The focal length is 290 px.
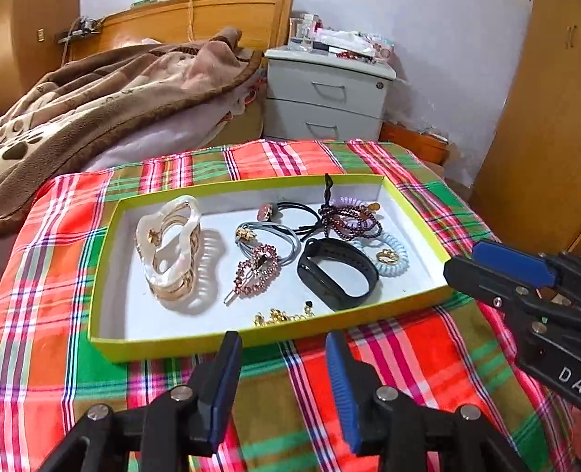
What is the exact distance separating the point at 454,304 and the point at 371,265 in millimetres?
91

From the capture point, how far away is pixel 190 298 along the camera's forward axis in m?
0.20

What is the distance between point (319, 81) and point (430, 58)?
2.147 ft

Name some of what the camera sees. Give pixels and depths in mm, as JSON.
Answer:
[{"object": "plaid-covered desk", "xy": [54, 317], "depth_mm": 170}, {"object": "shallow green-rimmed tray", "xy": [413, 219], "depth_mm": 264}]

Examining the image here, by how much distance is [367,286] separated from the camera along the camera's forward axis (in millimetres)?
227

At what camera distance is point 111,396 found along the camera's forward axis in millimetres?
138

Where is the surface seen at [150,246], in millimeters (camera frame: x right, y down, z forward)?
(-102, 6, 193)

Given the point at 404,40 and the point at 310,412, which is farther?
the point at 404,40

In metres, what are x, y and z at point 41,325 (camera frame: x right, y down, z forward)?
(-0.208, 0.068, 0.162)

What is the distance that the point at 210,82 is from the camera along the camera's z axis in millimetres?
674

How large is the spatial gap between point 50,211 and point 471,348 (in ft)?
1.55

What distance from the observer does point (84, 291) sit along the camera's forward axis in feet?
0.64

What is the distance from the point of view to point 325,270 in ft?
0.77

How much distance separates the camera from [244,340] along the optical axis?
0.17 meters

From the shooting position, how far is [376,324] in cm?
20.5

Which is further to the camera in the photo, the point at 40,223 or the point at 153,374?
the point at 40,223

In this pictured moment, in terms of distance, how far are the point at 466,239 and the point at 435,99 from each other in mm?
1139

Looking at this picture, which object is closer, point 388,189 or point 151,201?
point 151,201
